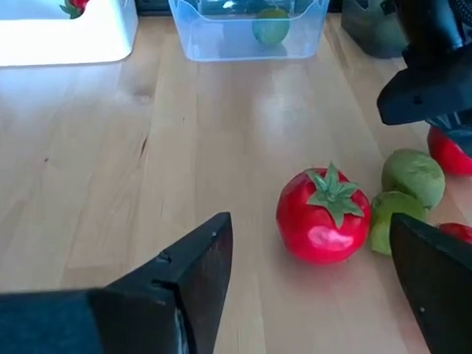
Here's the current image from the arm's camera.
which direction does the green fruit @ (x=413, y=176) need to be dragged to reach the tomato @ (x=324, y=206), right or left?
Left.
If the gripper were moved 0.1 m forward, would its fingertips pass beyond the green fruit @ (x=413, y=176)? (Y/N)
N.
